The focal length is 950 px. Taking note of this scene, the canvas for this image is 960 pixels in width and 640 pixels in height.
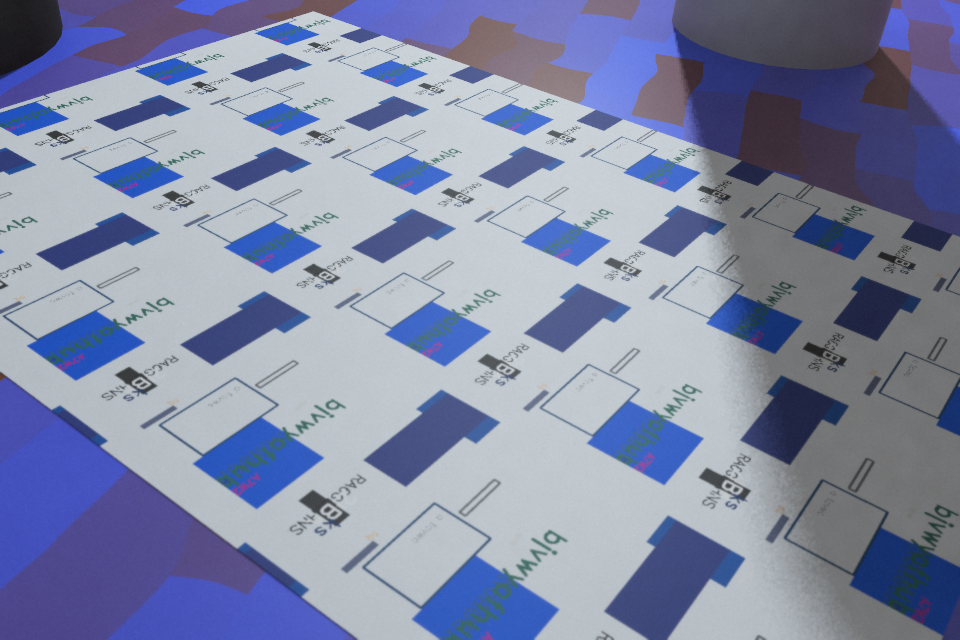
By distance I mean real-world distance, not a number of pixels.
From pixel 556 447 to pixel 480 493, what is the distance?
0.021 meters

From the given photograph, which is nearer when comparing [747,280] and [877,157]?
[747,280]

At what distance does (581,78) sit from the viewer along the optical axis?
1.163 feet

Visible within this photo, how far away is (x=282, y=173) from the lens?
27.9 cm

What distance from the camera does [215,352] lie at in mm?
210

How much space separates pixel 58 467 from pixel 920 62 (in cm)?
36.4

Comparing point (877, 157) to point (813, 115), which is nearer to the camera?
point (877, 157)

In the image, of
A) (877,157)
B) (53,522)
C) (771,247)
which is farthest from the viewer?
(877,157)

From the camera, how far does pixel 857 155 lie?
31.6cm

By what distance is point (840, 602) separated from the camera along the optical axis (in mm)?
166

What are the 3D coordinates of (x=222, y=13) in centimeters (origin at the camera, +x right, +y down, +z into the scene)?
(-10.5, -12.5, 38.6)

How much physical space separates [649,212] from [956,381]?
0.309 feet

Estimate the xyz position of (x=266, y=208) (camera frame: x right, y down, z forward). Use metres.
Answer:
(-0.059, -0.031, 0.262)

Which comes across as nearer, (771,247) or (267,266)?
(267,266)

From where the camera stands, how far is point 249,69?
340mm

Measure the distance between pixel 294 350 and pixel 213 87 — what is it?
5.94 inches

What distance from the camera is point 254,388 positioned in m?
0.202

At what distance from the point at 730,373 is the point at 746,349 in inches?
0.44

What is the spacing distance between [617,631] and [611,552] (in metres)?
0.017

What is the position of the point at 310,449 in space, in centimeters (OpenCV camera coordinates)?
(-3.4, 2.6, 18.8)

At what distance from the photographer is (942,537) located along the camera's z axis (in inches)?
7.09

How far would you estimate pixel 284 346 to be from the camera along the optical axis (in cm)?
21.4

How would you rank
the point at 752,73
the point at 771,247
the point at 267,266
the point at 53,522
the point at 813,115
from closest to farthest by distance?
the point at 53,522, the point at 267,266, the point at 771,247, the point at 813,115, the point at 752,73
